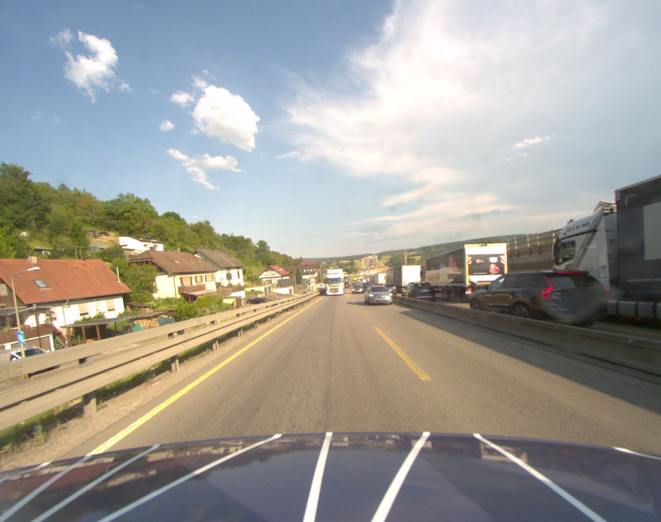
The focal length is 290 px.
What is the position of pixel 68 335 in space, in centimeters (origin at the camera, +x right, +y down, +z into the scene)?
(-2625, 754, 2806)

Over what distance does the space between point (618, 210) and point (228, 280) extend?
72.3 meters

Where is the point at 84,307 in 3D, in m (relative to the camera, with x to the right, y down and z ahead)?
(-27.19, 5.19, 31.21)

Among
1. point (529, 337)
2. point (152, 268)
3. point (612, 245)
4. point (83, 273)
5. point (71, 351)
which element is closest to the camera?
point (529, 337)

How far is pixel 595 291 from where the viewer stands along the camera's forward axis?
722cm

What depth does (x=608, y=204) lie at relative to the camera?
9366 mm

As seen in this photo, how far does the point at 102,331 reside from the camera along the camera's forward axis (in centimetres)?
2964

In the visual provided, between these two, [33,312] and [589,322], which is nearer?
[589,322]

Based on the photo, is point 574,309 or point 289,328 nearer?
point 574,309

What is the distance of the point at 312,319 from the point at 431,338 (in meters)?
7.15

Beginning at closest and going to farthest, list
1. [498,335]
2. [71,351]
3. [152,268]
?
[498,335], [71,351], [152,268]

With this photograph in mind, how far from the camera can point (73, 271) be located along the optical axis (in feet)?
107

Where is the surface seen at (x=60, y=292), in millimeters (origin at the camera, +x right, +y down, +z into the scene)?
(-27591, 3330, 29081)

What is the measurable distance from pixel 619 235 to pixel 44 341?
3943 centimetres

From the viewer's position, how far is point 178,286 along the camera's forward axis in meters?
43.9

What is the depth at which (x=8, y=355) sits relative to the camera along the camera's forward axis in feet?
65.5

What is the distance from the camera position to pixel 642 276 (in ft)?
25.9

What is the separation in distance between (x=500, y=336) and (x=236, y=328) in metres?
7.68

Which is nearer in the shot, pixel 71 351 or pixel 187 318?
pixel 71 351

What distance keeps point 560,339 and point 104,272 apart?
4434 centimetres

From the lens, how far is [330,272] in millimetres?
43454

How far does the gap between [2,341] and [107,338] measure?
7.40 metres

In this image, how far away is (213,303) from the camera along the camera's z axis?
45910 mm
